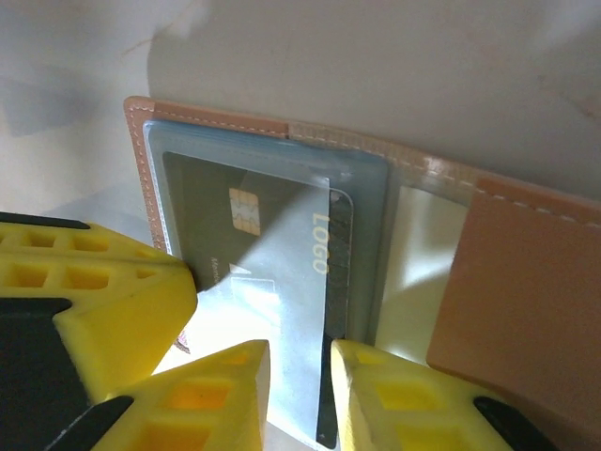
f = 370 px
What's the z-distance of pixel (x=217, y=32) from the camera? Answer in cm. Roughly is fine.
9 centimetres
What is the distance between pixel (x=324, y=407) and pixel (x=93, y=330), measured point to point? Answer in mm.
66 millimetres
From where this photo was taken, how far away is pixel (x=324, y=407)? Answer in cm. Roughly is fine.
11 centimetres
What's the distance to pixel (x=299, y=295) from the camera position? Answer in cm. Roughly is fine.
9 centimetres
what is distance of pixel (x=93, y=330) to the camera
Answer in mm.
79 millimetres
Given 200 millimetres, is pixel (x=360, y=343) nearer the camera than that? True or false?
true
